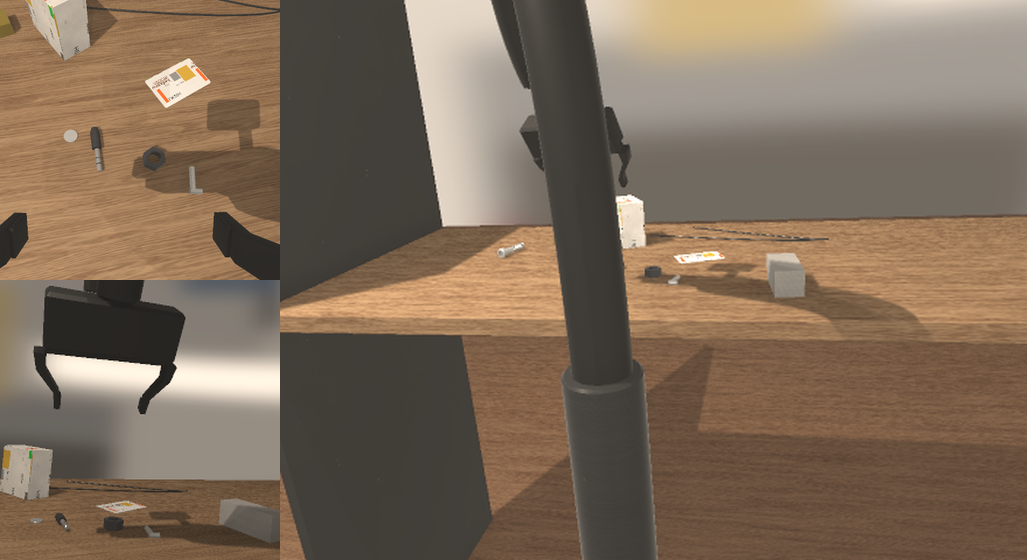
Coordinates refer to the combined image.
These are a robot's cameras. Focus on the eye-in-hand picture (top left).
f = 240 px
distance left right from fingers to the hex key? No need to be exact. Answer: 0.09 m to the right
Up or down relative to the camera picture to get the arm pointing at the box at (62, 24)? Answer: up
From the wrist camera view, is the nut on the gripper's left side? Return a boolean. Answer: false
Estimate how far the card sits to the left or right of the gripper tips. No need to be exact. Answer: 0.09 m to the right
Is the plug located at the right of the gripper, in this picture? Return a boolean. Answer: false
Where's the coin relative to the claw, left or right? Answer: left
